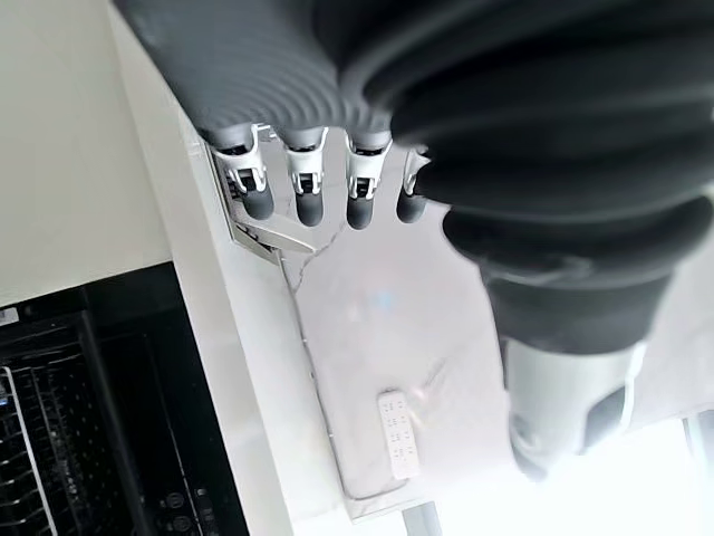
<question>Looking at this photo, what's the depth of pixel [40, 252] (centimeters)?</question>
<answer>It's about 33.7 centimeters away.</answer>
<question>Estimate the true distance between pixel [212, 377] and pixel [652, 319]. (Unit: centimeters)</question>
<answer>31.8 centimeters</answer>
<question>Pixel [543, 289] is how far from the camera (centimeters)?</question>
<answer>Its depth is about 6.1 centimeters.</answer>
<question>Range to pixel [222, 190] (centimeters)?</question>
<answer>The camera is 39.3 centimeters from pixel [222, 190].</answer>
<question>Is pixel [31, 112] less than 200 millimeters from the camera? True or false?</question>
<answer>False</answer>
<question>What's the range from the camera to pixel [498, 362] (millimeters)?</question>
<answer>It's about 904 millimeters away.</answer>
